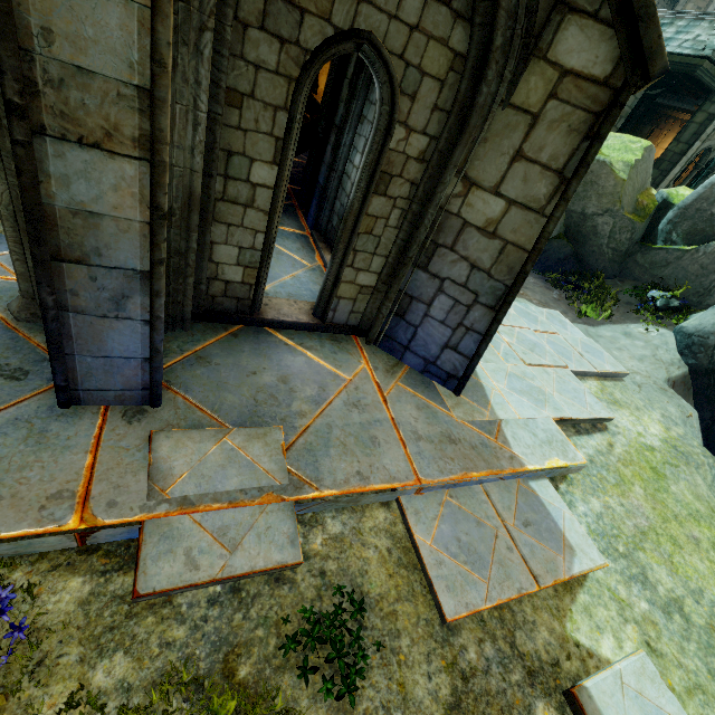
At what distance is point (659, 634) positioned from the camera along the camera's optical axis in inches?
137

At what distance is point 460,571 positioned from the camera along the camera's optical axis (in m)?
3.17

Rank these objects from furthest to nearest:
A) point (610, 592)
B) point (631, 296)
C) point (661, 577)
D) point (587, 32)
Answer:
point (631, 296)
point (661, 577)
point (610, 592)
point (587, 32)

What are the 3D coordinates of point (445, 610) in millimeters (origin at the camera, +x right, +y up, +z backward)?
(707, -2039, -2881)

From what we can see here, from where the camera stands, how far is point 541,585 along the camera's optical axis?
333 centimetres

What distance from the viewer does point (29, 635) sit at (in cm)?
206

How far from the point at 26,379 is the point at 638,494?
7.17 m

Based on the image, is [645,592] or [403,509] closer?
[403,509]

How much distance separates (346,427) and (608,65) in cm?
385

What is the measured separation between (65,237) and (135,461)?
1.65m

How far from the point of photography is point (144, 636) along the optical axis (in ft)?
7.30

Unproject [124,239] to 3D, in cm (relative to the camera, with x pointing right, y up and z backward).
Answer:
(-152, 77, -233)

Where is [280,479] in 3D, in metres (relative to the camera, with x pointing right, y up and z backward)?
(-0.66, -1.05, -3.07)

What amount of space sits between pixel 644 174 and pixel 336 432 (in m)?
13.7

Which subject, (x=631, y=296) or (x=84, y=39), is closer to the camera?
(x=84, y=39)

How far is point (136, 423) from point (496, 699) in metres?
3.49

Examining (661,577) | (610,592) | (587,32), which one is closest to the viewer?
(587,32)

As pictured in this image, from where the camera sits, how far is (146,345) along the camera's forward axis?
2822mm

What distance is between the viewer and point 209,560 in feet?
8.18

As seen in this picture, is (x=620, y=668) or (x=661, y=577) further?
(x=661, y=577)

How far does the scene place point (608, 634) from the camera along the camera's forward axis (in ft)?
10.8

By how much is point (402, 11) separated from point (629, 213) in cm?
1145

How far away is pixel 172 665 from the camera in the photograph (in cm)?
217
